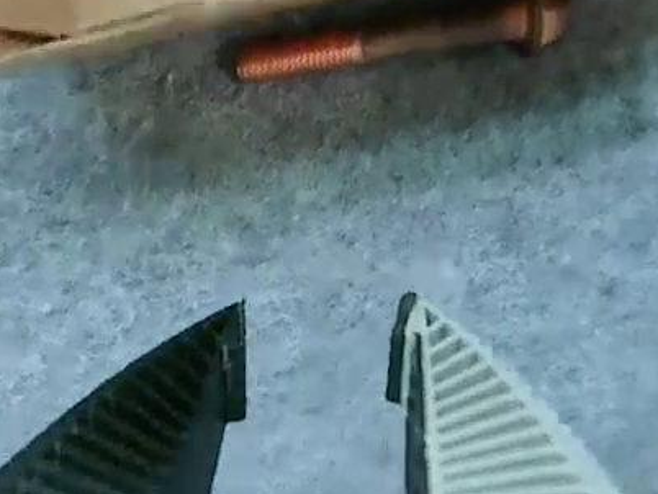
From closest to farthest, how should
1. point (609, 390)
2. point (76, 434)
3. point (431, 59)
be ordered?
point (76, 434) → point (431, 59) → point (609, 390)

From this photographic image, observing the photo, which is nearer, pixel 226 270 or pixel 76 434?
pixel 76 434

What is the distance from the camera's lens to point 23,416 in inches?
7.50

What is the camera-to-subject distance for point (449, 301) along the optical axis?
0.610ft

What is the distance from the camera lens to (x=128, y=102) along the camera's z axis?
0.566 ft

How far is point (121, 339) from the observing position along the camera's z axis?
18.6cm

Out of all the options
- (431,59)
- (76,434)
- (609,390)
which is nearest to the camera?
(76,434)

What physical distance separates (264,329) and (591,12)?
108 millimetres

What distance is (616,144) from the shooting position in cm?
17.8

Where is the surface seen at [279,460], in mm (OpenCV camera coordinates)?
(-13, 56, 195)

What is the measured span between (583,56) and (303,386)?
0.10 m

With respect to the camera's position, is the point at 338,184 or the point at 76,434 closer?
the point at 76,434

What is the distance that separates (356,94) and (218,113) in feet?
0.11

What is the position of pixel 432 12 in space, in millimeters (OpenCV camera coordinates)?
(23, -52, 163)

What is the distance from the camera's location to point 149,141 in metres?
0.17

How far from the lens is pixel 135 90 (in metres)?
0.17

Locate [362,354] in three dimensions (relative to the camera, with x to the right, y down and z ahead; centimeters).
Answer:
(0.8, 2.7, 18.9)

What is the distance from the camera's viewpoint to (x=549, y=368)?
0.19m

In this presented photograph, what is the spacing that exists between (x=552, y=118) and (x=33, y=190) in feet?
0.41

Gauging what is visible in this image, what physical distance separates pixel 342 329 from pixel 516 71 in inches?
2.94

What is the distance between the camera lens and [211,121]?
174mm
